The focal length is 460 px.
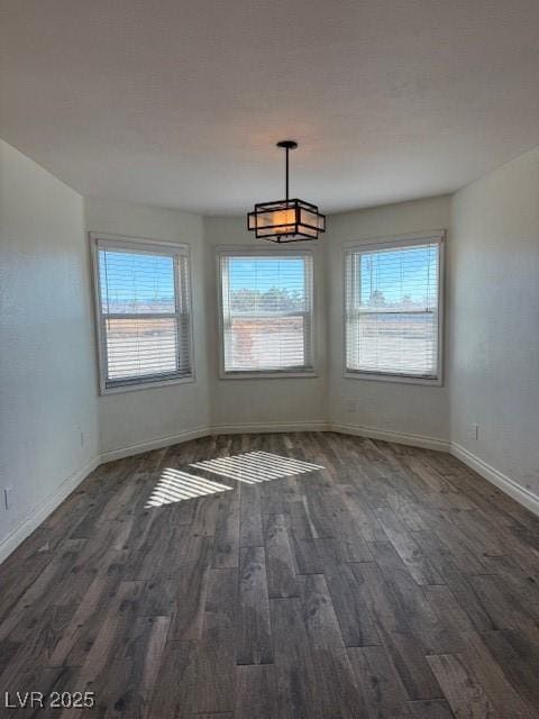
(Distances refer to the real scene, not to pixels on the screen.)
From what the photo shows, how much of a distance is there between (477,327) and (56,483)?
3750 millimetres

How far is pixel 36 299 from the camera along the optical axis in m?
3.30

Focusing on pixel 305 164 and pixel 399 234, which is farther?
pixel 399 234

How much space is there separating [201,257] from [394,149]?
2653 millimetres

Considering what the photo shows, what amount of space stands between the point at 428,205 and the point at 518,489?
281 centimetres

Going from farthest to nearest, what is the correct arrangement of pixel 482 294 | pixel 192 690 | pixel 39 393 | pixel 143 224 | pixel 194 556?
pixel 143 224, pixel 482 294, pixel 39 393, pixel 194 556, pixel 192 690

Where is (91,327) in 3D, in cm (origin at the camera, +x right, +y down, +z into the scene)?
(-171, -31, 441)

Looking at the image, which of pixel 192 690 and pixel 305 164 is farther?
pixel 305 164

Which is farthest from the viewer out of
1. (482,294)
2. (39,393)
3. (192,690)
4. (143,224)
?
(143,224)

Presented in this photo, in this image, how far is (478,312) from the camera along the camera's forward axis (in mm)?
4027

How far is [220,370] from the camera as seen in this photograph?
5.45 m

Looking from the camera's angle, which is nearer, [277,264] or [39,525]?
[39,525]

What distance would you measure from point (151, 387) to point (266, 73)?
3411mm

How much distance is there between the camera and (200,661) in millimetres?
1921

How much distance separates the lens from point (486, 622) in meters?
2.12

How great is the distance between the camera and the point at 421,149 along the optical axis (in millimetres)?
3213

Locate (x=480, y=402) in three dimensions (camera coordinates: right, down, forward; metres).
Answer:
(1.86, 0.38, 4.06)

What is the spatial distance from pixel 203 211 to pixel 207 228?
296 millimetres

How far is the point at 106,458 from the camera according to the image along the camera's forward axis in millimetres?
4578

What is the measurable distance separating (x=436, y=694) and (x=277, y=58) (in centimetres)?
269

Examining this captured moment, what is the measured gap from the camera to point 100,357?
4480mm

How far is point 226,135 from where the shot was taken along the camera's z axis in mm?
2873

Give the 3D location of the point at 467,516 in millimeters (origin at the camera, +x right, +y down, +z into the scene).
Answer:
(1398, 1105, 3236)
